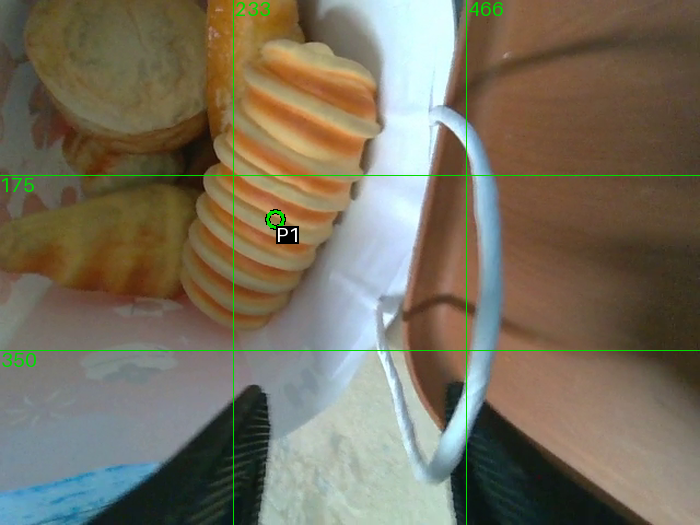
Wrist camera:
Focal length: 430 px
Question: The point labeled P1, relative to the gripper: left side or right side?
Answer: Left.

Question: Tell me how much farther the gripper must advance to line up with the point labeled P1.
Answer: About 10.6 cm, forward only.

